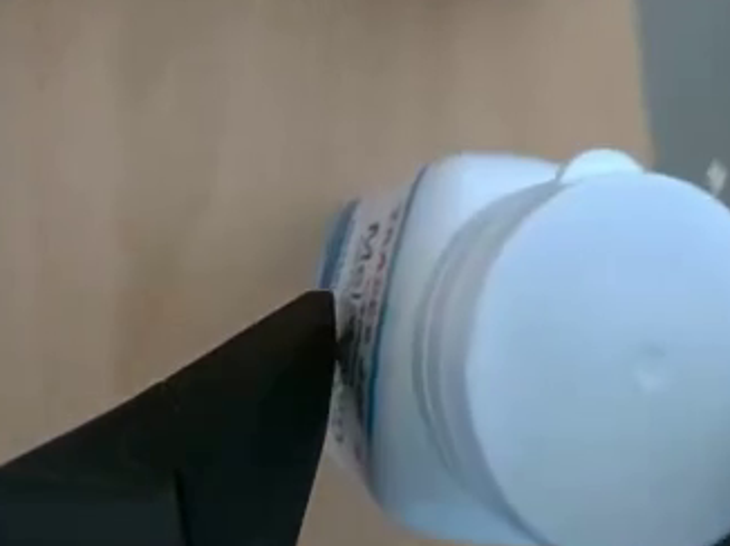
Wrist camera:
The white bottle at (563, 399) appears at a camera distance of 6.9 cm.
